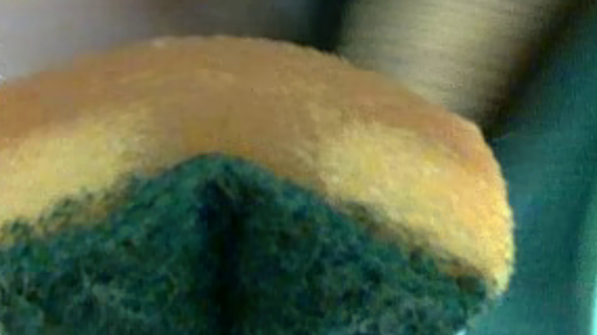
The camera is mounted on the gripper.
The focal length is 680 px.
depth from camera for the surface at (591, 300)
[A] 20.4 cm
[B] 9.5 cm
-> [A] 20.4 cm
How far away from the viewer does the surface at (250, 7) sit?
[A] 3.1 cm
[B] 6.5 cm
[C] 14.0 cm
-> [C] 14.0 cm
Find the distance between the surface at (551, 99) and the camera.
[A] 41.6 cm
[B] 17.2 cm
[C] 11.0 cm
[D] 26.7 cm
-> [B] 17.2 cm
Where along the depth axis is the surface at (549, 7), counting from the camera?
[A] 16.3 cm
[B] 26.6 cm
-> [A] 16.3 cm
